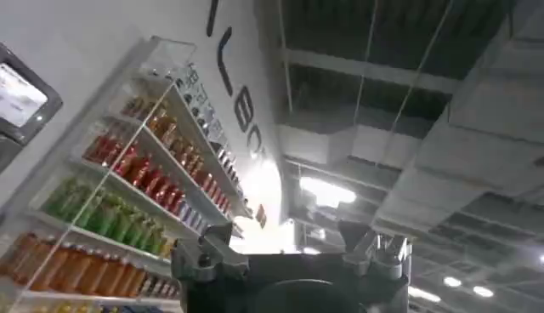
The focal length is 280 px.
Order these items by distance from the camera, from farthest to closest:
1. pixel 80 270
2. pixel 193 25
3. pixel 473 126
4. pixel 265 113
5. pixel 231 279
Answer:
pixel 265 113 > pixel 473 126 > pixel 193 25 > pixel 80 270 > pixel 231 279

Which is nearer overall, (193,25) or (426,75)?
(193,25)

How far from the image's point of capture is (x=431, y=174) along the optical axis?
4.123 metres

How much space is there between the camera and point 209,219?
9.825 ft

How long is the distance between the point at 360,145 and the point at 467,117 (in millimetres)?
2218

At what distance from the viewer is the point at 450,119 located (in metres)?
3.025

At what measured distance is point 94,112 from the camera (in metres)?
1.470

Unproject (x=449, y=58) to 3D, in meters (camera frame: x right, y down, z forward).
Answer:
(2.060, -1.201, 3.221)

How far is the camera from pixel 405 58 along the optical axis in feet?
11.020

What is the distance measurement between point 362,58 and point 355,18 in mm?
541

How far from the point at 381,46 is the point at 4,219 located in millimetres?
3823

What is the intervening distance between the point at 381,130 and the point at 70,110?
410.4 cm

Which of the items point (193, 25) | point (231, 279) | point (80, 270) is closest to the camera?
point (231, 279)

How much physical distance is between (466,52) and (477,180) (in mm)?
1728

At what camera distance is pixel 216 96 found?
8.870 ft

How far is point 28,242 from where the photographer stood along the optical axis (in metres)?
1.199

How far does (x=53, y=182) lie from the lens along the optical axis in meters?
1.300

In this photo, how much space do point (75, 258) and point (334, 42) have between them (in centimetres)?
356.2

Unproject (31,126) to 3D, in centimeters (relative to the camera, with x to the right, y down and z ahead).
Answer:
(-49.1, -6.9, 55.4)

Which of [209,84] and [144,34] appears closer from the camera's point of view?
[144,34]

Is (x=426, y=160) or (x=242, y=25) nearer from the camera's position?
(x=242, y=25)

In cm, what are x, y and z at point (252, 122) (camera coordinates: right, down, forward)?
(-29.1, -49.9, 368.2)

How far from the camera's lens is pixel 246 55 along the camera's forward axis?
10.027ft
